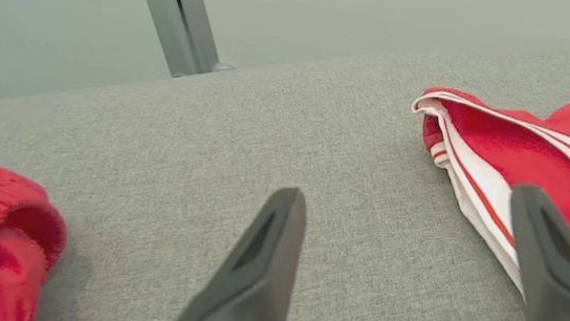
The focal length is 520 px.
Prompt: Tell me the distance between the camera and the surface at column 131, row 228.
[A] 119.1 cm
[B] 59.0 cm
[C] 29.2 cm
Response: [C]

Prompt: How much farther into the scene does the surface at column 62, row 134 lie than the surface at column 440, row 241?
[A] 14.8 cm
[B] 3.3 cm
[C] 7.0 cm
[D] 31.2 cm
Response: [A]

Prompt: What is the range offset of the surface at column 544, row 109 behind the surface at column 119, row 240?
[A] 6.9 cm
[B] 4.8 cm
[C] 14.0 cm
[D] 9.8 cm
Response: [B]

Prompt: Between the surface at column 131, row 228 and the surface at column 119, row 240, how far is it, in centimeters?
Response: 1.0 cm

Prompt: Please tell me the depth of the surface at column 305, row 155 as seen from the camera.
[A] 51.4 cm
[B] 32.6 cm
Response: [B]

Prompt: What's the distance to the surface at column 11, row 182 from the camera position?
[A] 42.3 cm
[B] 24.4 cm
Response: [B]

